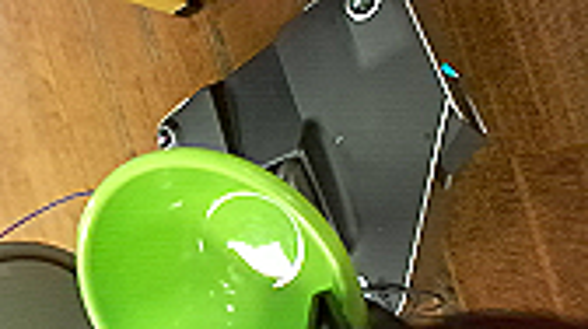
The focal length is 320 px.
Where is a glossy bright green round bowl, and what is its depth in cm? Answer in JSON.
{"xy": [211, 250], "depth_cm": 17.5}
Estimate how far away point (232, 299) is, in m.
0.165
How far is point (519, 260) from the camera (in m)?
0.681
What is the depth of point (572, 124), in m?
0.598
